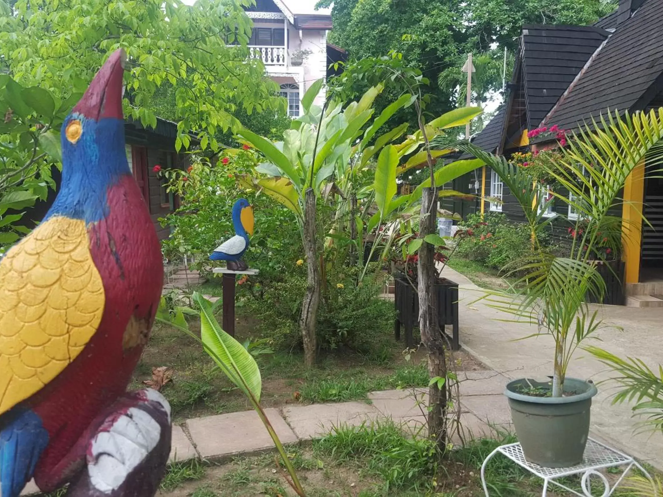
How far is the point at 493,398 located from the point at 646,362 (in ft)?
6.69

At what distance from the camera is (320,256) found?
16.3 ft

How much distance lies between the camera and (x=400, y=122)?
70.9ft

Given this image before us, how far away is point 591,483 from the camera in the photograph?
3045 mm

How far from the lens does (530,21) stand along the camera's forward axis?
21841 mm

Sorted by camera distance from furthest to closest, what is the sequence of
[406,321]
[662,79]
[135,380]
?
[662,79] > [406,321] > [135,380]

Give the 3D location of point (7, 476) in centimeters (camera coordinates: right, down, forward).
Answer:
(-89, 63, 159)

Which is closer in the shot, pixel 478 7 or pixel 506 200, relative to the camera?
pixel 506 200

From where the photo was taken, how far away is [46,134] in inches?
81.7

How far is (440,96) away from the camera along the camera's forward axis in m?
22.6

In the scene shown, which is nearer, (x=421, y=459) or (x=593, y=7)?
(x=421, y=459)

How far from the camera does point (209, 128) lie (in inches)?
217

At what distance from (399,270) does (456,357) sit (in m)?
1.12

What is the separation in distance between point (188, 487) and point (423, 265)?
1.69 m

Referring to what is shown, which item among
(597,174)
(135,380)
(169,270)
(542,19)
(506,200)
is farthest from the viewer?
(542,19)

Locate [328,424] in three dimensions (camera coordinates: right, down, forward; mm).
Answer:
(-18, 1136, 3658)

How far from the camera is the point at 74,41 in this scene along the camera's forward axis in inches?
170

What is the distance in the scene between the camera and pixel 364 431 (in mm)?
3381

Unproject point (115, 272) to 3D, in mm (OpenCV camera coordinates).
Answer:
(-600, 66, 1591)

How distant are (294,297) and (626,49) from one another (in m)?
7.82

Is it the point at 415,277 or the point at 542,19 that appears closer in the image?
the point at 415,277

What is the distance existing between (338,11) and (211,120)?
73.8ft

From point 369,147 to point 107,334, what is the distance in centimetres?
453
